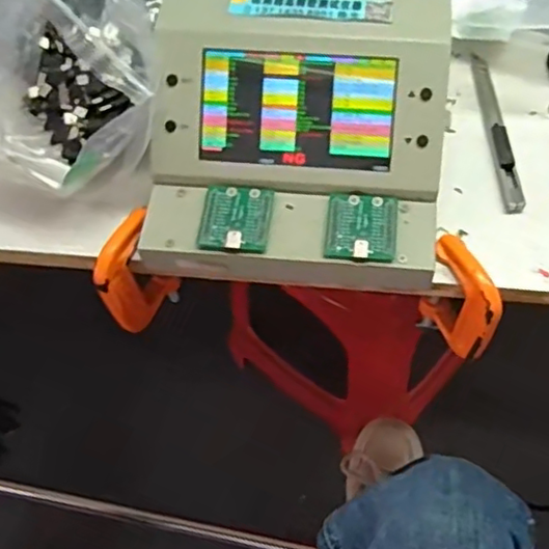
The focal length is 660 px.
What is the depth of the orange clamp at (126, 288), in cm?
41.5
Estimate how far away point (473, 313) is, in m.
0.401
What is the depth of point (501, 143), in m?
0.427
